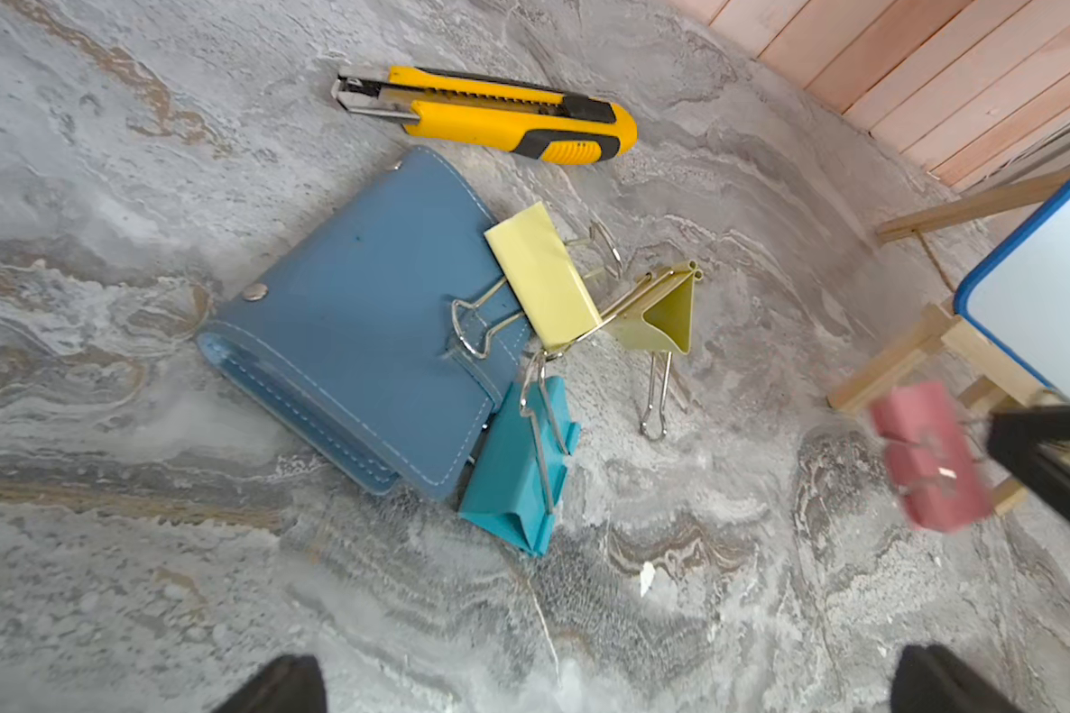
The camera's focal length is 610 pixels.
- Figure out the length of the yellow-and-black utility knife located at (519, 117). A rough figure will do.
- 14 cm
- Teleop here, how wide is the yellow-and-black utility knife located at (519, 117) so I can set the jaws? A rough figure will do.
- 3 cm
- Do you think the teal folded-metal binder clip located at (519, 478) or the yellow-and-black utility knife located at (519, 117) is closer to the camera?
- the teal folded-metal binder clip
